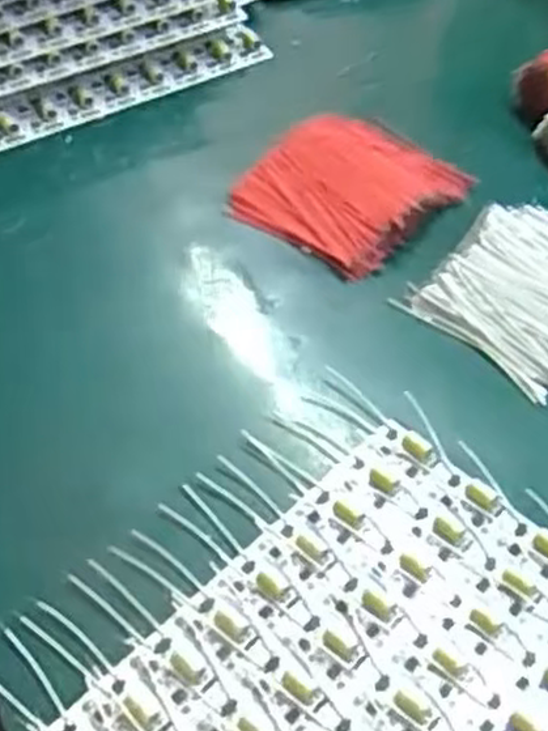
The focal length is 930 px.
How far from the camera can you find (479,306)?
444 millimetres

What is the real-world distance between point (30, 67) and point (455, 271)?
263mm

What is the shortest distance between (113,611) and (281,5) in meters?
0.418

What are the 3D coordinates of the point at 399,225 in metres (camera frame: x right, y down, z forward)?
(0.063, -0.070, 0.472)

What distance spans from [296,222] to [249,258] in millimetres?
30

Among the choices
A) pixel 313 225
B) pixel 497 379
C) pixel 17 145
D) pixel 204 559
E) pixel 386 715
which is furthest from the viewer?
pixel 17 145

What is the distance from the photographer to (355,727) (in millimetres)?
326

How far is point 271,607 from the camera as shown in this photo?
356mm

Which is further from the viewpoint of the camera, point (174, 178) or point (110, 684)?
point (174, 178)

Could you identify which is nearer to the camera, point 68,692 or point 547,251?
point 68,692

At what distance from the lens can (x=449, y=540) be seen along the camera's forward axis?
0.374m

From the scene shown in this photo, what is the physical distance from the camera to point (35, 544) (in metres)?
0.372

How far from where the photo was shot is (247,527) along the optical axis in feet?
1.243

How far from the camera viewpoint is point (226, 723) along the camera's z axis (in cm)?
32.6

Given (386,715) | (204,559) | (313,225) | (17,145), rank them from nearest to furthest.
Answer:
(386,715) < (204,559) < (313,225) < (17,145)

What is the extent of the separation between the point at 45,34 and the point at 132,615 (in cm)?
34.0

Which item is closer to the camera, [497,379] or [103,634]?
[103,634]

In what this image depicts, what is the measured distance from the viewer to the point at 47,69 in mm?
540

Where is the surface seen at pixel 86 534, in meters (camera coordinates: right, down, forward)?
(-0.075, 0.068, 0.375)

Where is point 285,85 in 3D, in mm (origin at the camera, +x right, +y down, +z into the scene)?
(8, -169, 582)

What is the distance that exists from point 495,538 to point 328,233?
0.181 meters

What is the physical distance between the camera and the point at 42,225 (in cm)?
49.8

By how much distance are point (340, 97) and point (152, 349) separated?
229 millimetres
